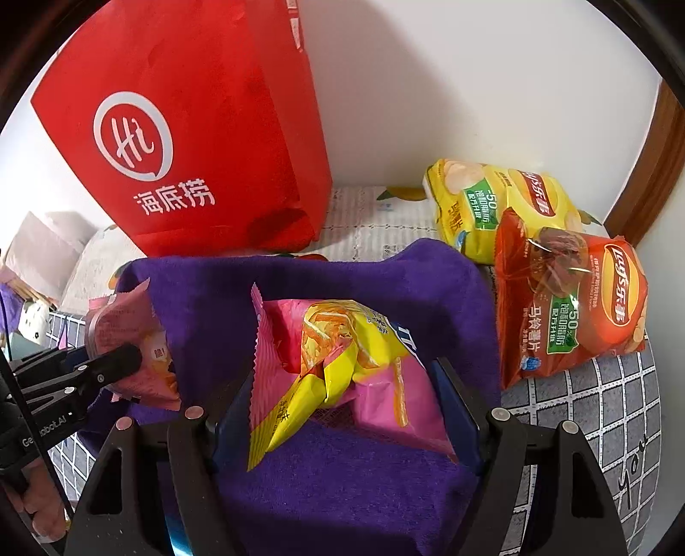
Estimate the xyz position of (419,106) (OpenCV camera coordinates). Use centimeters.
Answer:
(7.2, -18.3, 20.7)

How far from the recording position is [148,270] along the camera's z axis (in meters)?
0.21

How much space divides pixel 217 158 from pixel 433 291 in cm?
16.8

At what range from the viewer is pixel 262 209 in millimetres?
184

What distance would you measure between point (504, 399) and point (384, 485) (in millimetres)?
101

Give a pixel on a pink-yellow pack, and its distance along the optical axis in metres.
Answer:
[338, 368], 0.087 metres

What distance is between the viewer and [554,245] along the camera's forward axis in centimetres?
13.5

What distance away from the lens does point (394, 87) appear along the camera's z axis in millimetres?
193

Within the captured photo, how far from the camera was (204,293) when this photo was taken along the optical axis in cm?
20.6

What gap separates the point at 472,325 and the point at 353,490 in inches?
5.13

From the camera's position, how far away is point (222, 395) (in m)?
0.08

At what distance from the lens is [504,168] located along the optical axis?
0.20 m

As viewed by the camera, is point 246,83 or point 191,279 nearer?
point 246,83

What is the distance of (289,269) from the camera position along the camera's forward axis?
0.626 feet

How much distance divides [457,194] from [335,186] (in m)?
0.15

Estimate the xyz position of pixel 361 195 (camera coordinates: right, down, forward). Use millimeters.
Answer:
(15, -105, 277)

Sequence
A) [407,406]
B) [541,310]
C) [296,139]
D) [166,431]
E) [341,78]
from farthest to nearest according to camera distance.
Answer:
[341,78]
[296,139]
[541,310]
[407,406]
[166,431]

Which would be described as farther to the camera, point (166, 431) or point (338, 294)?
point (338, 294)
